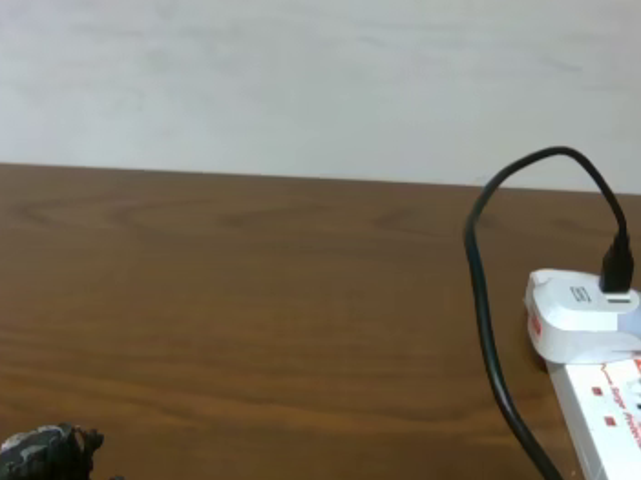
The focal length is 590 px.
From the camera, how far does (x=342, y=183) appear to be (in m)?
0.62

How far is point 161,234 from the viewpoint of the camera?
523 mm

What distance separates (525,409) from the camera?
330 millimetres

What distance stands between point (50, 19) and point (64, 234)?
0.702ft

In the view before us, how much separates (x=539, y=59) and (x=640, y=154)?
0.15 meters

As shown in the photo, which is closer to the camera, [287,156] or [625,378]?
[625,378]

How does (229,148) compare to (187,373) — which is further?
(229,148)

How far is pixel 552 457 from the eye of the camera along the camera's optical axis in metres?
0.30

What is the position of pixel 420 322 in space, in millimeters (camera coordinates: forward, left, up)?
(406, -70, -57)

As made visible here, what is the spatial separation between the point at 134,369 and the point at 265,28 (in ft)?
1.13

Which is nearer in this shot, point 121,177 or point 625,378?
point 625,378

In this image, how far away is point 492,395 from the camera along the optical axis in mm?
342

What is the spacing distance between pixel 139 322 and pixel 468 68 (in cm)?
37.5

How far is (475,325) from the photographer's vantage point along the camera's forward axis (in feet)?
1.32

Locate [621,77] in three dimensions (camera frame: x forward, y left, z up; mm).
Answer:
(548, -289, 156)

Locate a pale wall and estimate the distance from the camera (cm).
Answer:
[340, 46], 56.7 cm

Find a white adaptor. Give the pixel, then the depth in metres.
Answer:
(587, 307), 0.323 metres

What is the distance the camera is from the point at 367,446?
1.019 ft

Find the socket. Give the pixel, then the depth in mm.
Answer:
(625,438), 278 mm

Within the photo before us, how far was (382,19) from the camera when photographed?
55.1 centimetres
